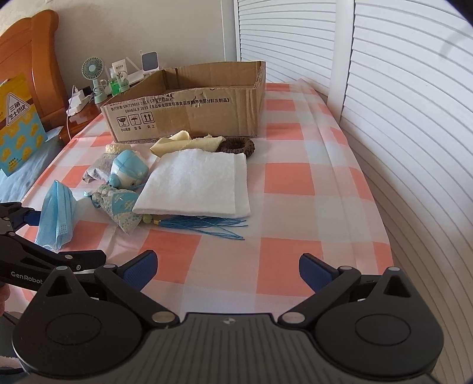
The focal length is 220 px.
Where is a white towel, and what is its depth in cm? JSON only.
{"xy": [189, 182], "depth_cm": 23.0}
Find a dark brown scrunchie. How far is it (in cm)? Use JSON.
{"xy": [235, 146], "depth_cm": 29.4}
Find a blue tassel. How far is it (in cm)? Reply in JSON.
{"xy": [192, 223], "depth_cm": 21.4}
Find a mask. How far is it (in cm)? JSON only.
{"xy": [56, 227], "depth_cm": 18.5}
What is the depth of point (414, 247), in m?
0.283
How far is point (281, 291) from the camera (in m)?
0.158
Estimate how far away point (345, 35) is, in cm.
28.4
